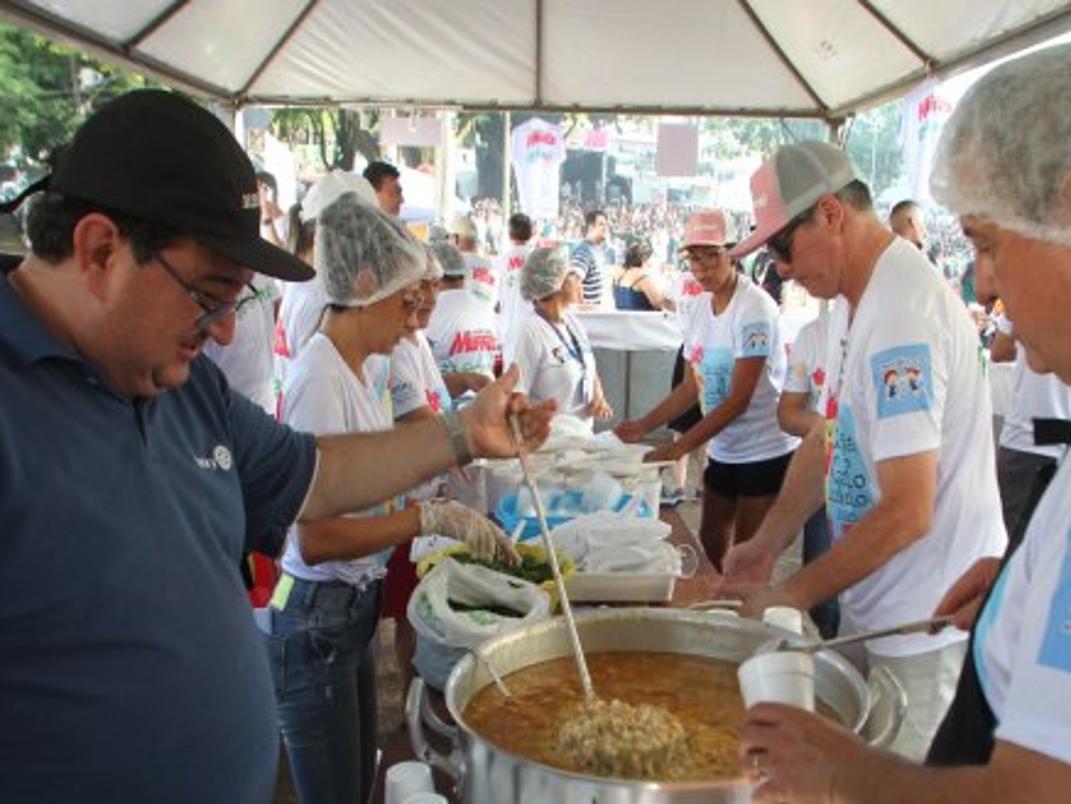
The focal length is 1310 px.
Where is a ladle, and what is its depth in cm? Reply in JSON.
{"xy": [552, 557], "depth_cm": 164.1}
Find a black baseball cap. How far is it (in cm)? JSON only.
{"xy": [167, 177], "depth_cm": 110.2}
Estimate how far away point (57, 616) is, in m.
1.081
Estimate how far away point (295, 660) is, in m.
1.940
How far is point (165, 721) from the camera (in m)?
1.152
